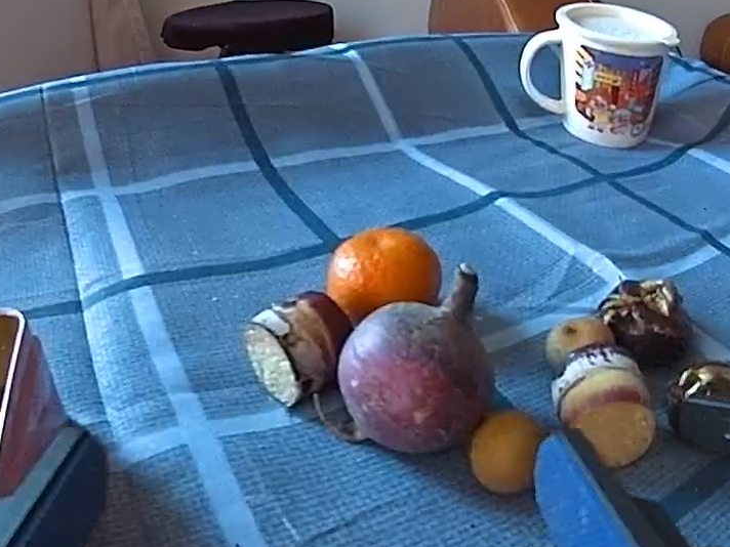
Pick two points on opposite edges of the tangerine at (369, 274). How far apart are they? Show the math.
True size ≈ 4.9 cm
Opposite edges: (325, 285), (439, 257)
Size in the image = √((439 − 325)² + (285 − 257)²) = 117 px
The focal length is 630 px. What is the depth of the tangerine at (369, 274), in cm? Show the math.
Depth = focal length × true size / size in the image = 630 × 4.9 / 117 = 26.4 cm
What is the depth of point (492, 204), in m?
0.35
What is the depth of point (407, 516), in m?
0.18
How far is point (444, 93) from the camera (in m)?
0.47
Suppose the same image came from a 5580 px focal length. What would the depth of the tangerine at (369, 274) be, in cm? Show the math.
Depth = focal length × true size / size in the image = 5580 × 4.9 / 117 = 233.7 cm
